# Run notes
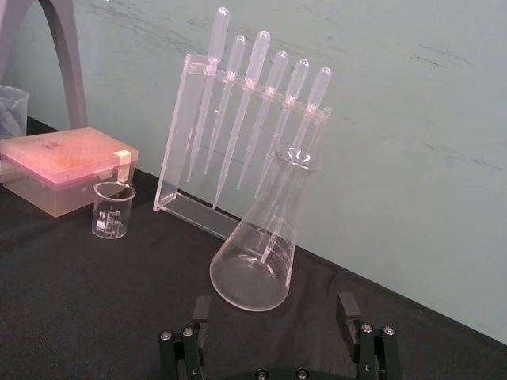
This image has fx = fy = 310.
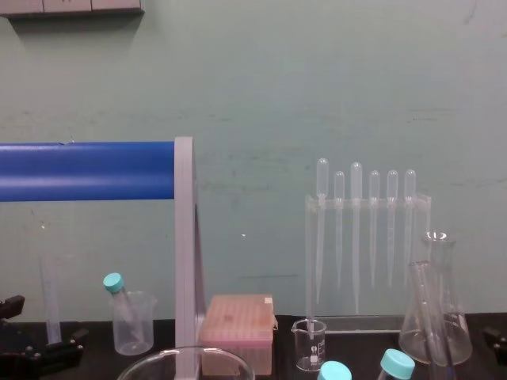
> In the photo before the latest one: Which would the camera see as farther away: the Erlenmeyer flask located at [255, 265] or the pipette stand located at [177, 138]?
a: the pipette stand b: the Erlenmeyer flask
a
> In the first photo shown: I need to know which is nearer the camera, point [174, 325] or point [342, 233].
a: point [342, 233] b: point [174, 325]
b
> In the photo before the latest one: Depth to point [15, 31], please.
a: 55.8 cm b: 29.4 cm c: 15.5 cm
b
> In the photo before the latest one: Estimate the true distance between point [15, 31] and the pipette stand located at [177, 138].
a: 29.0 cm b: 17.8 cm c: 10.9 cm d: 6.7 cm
b
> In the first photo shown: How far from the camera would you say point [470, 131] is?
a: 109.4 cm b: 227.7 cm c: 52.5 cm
c
